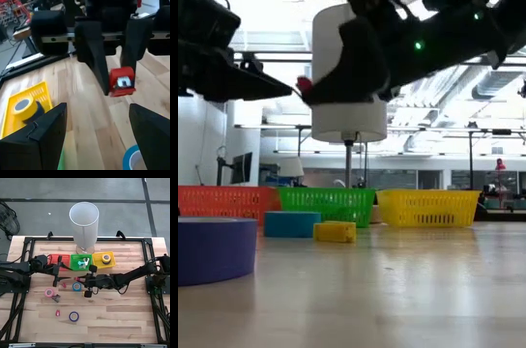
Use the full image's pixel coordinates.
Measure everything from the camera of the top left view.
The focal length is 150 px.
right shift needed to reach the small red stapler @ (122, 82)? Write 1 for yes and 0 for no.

1

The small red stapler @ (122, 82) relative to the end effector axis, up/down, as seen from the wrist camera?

1.4 cm up

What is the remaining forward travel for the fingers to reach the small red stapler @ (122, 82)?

Around 2.7 cm

